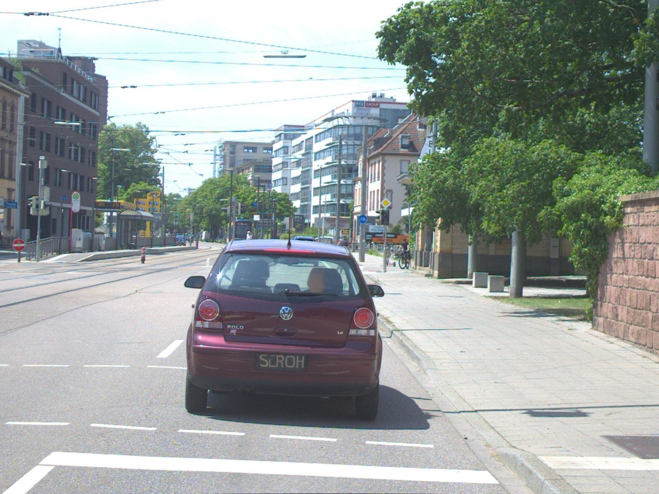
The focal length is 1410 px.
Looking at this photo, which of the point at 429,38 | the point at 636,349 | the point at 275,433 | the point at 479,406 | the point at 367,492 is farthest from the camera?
the point at 429,38

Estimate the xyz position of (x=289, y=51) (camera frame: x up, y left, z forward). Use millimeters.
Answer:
(7827, 1614, 56819)

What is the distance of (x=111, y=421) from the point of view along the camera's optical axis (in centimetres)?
1098

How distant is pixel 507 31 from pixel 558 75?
6069 millimetres

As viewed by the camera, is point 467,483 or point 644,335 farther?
point 644,335

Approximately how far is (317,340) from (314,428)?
75 cm

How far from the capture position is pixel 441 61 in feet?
87.7

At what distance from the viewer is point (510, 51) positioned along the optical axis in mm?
25603

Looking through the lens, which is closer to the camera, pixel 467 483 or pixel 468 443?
pixel 467 483

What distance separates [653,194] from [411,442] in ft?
34.4

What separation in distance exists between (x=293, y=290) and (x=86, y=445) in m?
2.31

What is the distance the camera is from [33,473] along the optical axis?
862 centimetres

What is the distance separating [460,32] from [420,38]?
2.21 m

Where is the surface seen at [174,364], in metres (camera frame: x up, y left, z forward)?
(-1.31, 1.73, 15.74)

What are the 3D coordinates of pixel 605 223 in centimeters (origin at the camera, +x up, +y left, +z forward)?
(34, -401, 2055)

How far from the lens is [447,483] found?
29.6 feet

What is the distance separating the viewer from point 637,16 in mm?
24678

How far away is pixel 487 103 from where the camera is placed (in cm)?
2757

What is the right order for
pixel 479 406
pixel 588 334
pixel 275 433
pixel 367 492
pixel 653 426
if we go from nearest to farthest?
pixel 367 492, pixel 275 433, pixel 653 426, pixel 479 406, pixel 588 334

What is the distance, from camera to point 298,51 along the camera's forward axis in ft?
186

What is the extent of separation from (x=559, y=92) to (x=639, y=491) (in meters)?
20.2

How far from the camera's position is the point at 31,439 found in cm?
1014

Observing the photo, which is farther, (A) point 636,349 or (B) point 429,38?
(B) point 429,38
